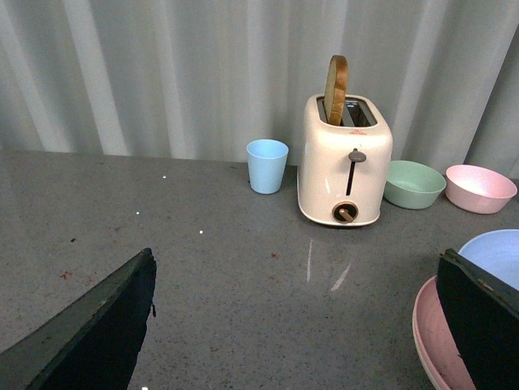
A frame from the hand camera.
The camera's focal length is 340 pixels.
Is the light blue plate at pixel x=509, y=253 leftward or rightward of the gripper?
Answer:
right
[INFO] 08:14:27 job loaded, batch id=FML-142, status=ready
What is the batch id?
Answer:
The batch id is FML-142.
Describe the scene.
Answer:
A dark grey, speckled tabletop stands in front of a pale grey curtain. Toward the back are a light blue cup, a cream toaster with a brown slice sticking out, and a green and a pink bowl. Pink and light blue dishes are partly visible at the right, and dark gripper fingers show at the lower corners.
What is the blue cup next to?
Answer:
The toaster
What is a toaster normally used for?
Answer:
It is used to brown slices of bread with heat.
